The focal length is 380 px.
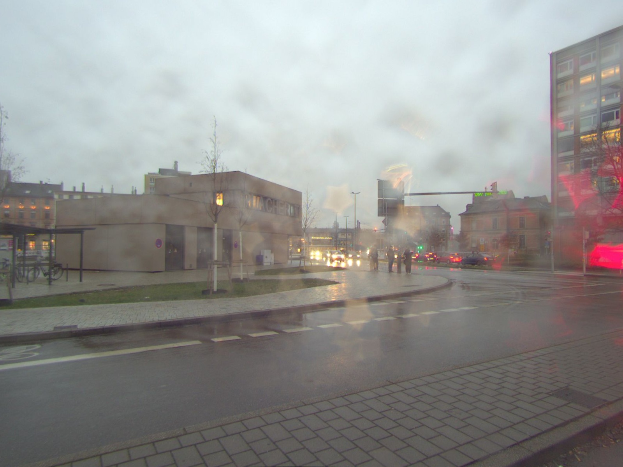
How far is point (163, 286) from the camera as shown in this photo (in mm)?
16100

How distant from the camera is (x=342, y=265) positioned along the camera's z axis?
2931 centimetres

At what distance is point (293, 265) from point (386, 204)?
329 inches

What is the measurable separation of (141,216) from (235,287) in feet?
39.5

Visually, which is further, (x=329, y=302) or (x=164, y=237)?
(x=164, y=237)

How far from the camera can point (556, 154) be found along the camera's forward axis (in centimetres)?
7422

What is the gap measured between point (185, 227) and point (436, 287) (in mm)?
17084

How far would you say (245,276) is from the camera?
755 inches

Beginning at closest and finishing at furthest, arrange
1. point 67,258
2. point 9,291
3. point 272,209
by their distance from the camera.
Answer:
1. point 9,291
2. point 67,258
3. point 272,209

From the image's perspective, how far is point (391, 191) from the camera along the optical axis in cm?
2635

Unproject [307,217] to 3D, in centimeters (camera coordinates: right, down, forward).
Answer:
(-34, -106, 2652)

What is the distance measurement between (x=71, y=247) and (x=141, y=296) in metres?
17.4

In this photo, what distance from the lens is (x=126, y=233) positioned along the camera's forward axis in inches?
913

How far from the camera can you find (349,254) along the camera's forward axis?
64360 mm

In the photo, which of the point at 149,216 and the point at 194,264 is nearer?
the point at 149,216

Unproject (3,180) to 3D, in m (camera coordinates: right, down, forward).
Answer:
(-8.88, -1.48, 10.71)

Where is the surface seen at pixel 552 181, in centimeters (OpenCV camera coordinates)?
(4569, -940, 7498)

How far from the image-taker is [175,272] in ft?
70.5

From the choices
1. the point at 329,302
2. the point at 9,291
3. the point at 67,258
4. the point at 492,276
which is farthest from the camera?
the point at 492,276

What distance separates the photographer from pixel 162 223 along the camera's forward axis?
2331cm

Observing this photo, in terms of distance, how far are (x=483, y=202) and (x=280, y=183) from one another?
36241 mm

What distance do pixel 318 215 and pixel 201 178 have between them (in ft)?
40.0

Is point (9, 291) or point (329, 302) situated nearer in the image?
point (329, 302)
